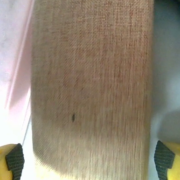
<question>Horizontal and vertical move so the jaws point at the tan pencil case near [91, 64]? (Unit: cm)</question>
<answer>right: 0.1 and up: 4.4</answer>
